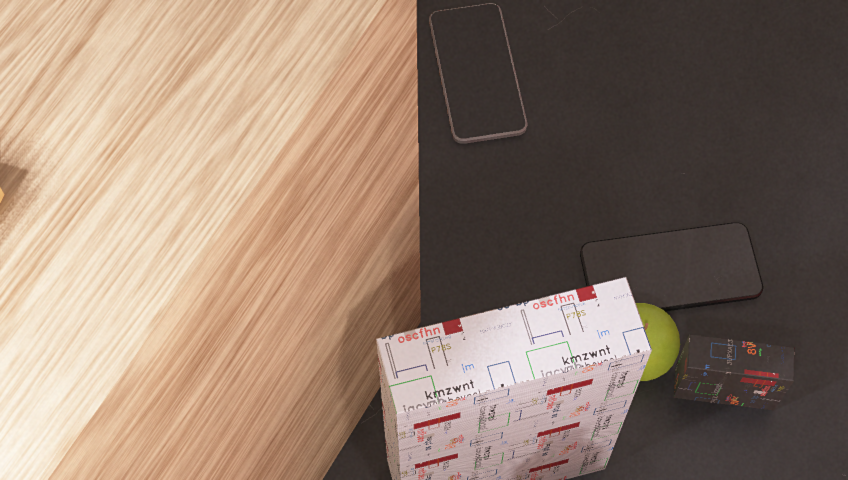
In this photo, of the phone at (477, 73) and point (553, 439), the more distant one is the phone at (477, 73).
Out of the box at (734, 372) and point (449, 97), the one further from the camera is point (449, 97).
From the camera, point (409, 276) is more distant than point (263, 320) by 30.3 cm.
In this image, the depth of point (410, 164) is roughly 101.0 cm.
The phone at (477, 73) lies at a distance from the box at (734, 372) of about 40.2 cm.
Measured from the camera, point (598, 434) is 113.6 cm away.
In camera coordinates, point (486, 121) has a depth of 138.2 cm.
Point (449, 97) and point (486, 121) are 4.5 cm apart.
